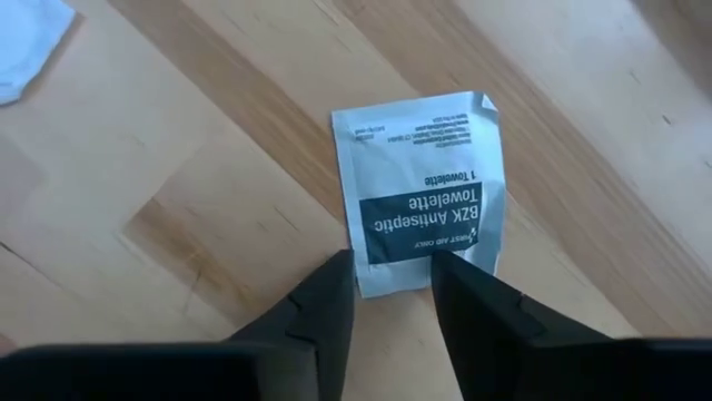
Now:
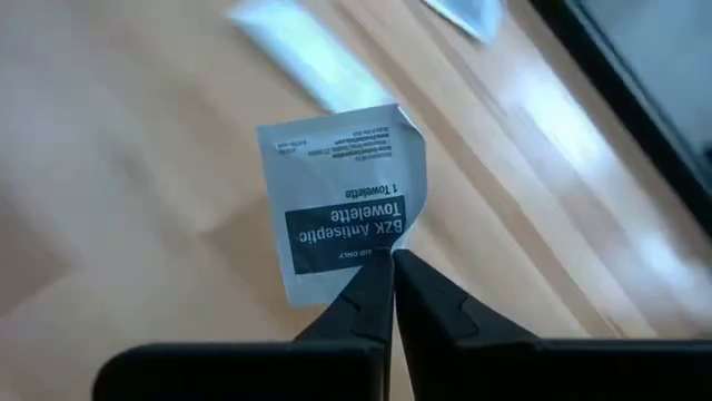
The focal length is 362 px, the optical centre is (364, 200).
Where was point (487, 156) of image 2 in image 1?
[314, 76]
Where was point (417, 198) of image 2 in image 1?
moved
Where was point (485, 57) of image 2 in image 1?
out of view
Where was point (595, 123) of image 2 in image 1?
out of view
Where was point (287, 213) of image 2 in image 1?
moved
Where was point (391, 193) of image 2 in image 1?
moved
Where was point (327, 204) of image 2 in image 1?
moved
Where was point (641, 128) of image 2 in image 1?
out of view
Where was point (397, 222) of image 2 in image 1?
moved
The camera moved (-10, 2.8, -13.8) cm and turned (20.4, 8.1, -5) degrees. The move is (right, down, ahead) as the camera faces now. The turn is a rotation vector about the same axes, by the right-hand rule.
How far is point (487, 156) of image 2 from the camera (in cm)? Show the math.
In image 1: (314, 76)
Lens distortion: small
With the camera's turn undone = (314, 76) rotated by (-20.4, -8.1, 5) degrees = (270, 202)
Shift in x = 270 - 487 = -217 px
Pixels from centre = 270 - 364 = -94 px
Depth = (focal length · move right - pixels from centre · move ahead) / shift = (362 · (-10) - (-94) · (-13.8)) / (-217) = (-3620 - 1297.2) / (-217) = -4917.2 / (-217) = 22.7 cm
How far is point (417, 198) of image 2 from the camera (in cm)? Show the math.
In image 1: it moved, so can't triangulate
Estimated depth ≈ 11.1 cm
